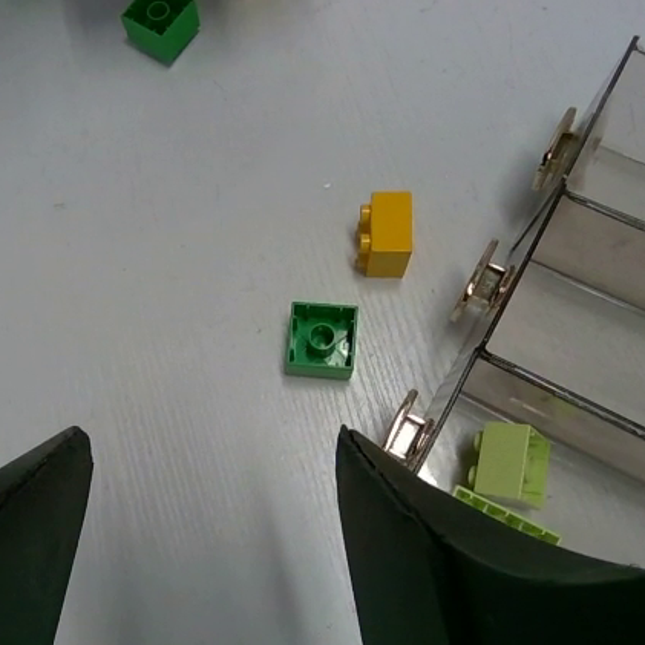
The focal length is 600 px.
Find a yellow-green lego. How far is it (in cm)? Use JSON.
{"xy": [515, 452], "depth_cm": 24.8}
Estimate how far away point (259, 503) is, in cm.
29.1
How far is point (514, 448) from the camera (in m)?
0.249
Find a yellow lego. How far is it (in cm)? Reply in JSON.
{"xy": [385, 230], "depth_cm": 28.4}
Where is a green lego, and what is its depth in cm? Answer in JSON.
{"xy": [320, 328], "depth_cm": 28.9}
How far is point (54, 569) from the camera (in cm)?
12.0
